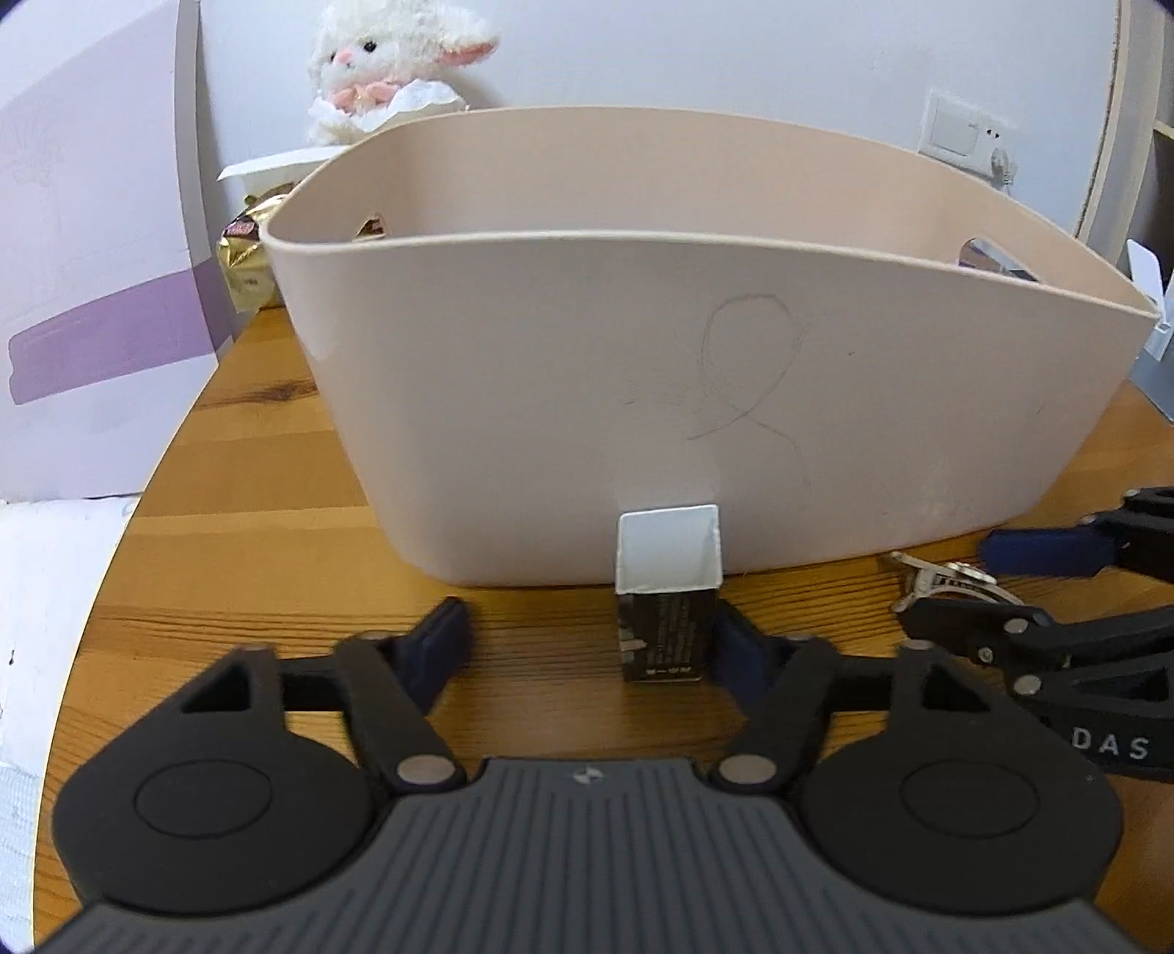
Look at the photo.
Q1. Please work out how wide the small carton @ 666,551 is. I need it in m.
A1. 0.021 meters

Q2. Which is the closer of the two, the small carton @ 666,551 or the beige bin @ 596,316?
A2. the beige bin

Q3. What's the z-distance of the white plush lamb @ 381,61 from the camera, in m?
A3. 0.297 meters

